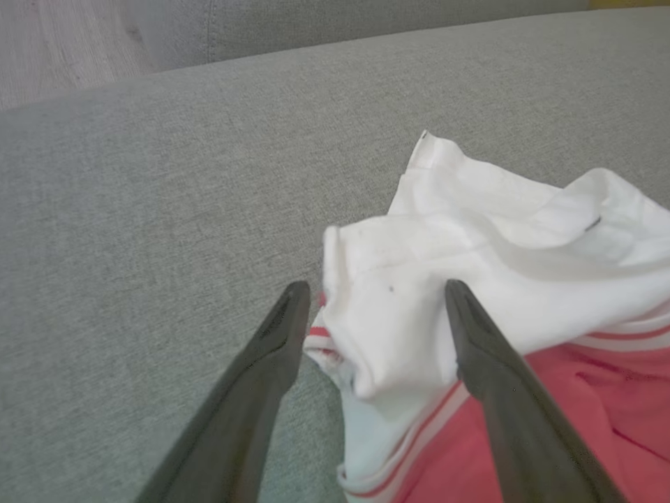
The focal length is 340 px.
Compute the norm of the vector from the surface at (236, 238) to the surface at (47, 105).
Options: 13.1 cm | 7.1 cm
13.1 cm

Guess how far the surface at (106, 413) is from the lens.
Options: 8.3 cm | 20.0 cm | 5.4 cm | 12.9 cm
12.9 cm

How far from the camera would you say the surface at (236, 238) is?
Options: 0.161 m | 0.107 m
0.161 m

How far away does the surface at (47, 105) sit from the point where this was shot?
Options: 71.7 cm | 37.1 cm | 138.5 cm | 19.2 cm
19.2 cm

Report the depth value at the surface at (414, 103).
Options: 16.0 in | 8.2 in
8.2 in

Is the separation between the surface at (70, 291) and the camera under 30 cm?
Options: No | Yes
Yes

